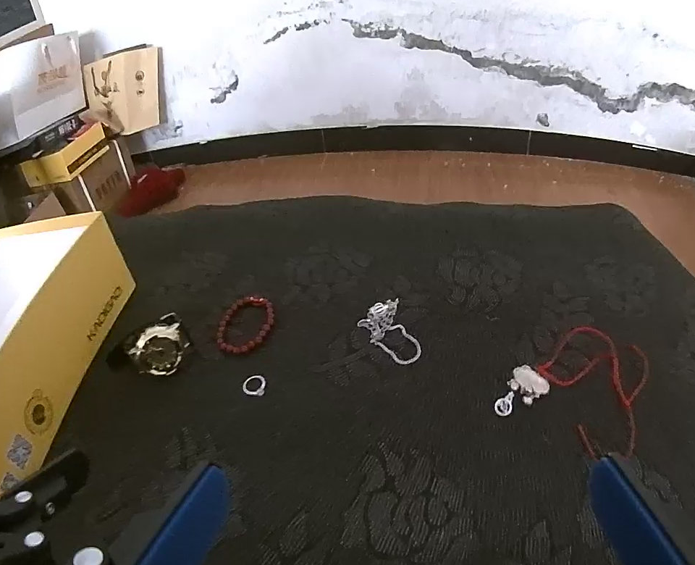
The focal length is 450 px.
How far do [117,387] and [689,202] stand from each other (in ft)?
6.09

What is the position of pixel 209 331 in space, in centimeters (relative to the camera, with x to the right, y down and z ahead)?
(-13.7, 4.5, 42.3)

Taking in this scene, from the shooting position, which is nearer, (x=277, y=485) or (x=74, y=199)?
(x=277, y=485)

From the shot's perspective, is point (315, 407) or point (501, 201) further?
point (501, 201)

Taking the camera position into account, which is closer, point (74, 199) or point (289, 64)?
point (74, 199)

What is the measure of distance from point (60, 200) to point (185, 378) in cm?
137.7

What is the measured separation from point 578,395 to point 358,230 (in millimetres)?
305

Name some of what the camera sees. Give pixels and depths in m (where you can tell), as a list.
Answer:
- silver chain (392, 332)
- silver ring (255, 384)
- dark patterned cloth (410, 553): 0.245 m
- silver pendant (528, 385): 0.326 m
- red bead bracelet (247, 325)

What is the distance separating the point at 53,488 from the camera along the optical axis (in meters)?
0.14

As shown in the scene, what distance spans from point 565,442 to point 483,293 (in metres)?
0.17

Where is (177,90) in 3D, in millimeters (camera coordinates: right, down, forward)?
(-717, -802, 1622)

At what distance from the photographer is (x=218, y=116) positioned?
169.1cm

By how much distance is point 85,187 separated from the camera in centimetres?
138.1

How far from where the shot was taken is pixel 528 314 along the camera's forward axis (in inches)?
15.39

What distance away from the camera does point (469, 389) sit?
1.106 ft

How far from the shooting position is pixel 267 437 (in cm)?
32.7

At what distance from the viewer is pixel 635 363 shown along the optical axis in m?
0.33

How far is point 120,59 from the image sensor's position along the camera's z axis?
1.38 m
